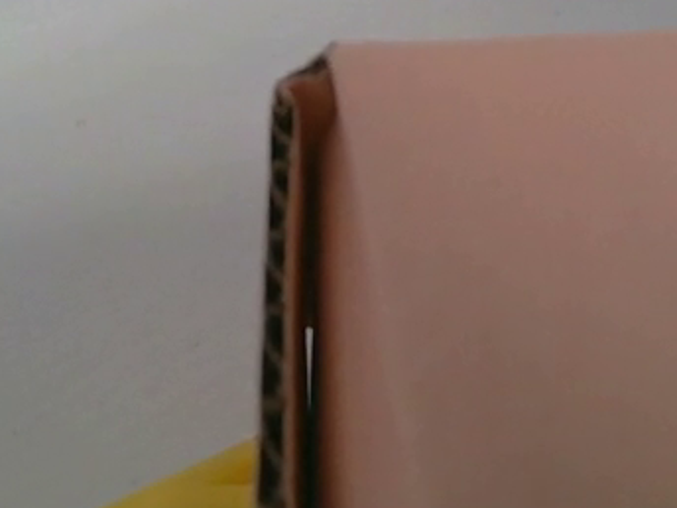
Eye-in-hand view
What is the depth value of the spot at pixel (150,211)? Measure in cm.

16.1

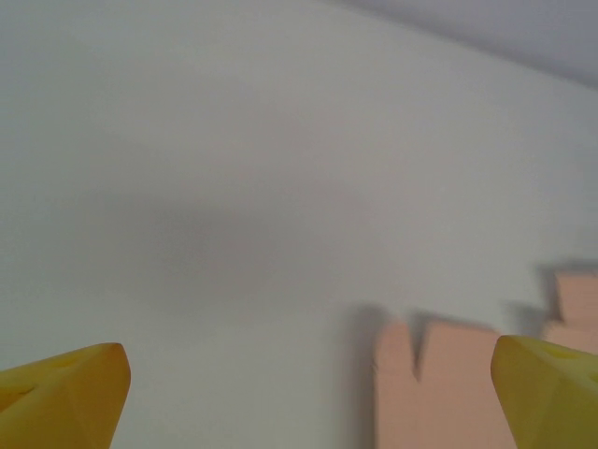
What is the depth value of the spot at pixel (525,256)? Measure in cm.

32.8

